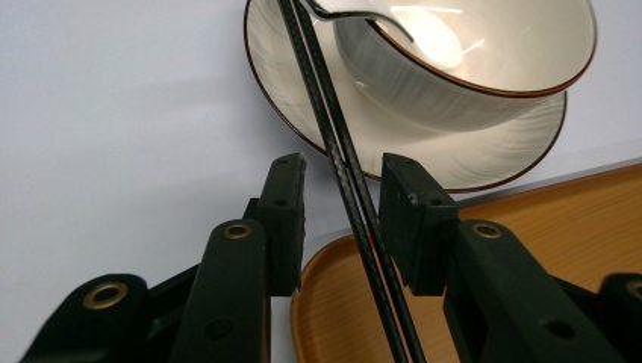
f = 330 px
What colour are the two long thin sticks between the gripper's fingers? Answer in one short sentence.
The two sticks are black.

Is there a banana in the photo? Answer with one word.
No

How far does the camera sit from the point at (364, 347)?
~13.9cm

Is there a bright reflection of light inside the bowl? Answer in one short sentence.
Yes, there is a bright reflection of light on the inside of the bowl.

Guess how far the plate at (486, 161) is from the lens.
~17.2cm

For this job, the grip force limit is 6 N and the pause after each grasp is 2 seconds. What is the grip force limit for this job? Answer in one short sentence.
The grip force limit is 6 N.

